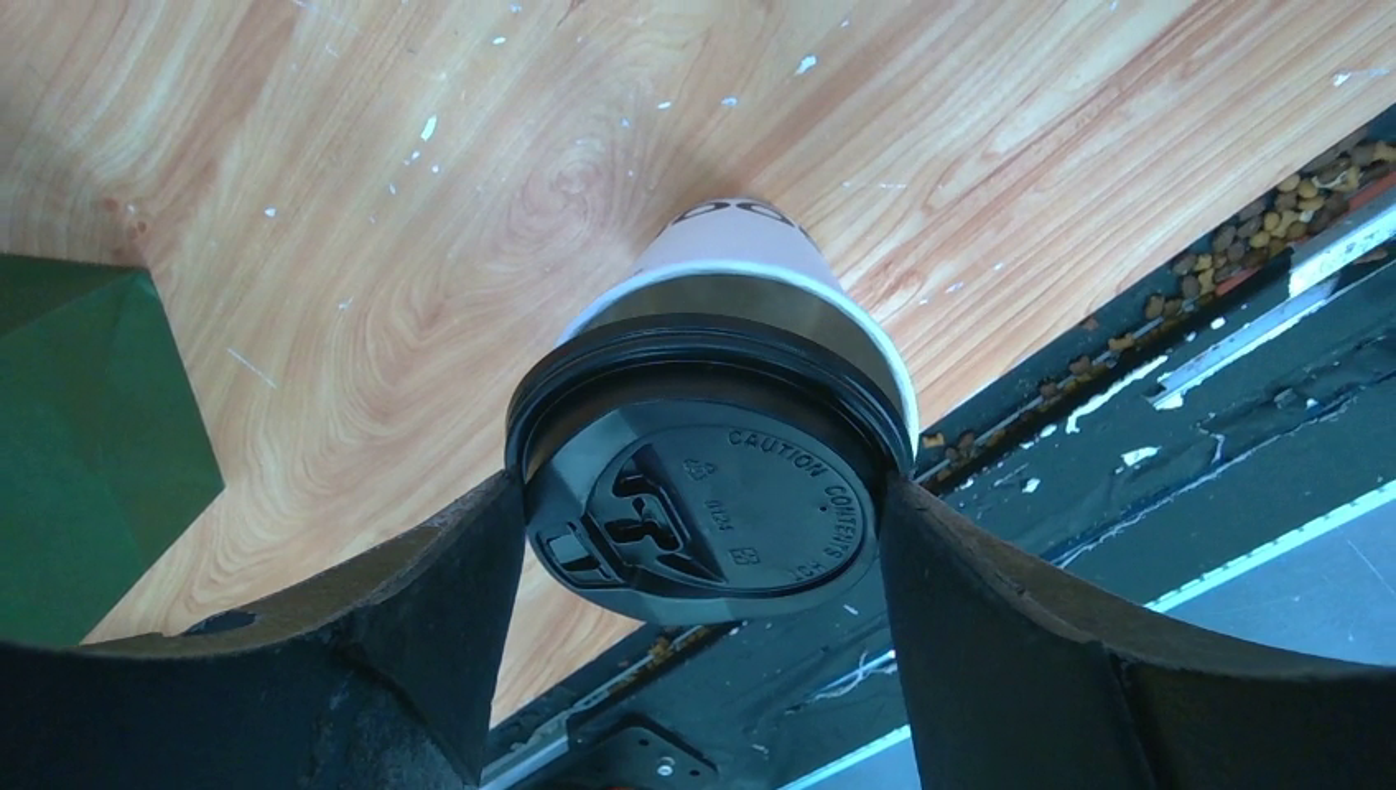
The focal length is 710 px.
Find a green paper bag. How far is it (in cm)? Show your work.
Position in the image: (109, 468)
Opposite edges: (111, 267), (111, 606)
Size in pixels = 606 − 267 = 339 px
True size ≈ 12.5 cm
Distance = focal length × true size / size in pixels = 710 × 12.5 / 339 = 26.2 cm
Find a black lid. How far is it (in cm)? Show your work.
Position in the image: (705, 451)
Opposite edges: (514, 469), (907, 469)
Size in pixels = 907 − 514 = 393 px
True size ≈ 8.2 cm
Distance = focal length × true size / size in pixels = 710 × 8.2 / 393 = 14.8 cm
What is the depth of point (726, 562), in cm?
16.2
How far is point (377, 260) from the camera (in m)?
0.262
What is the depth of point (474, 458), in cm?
30.9
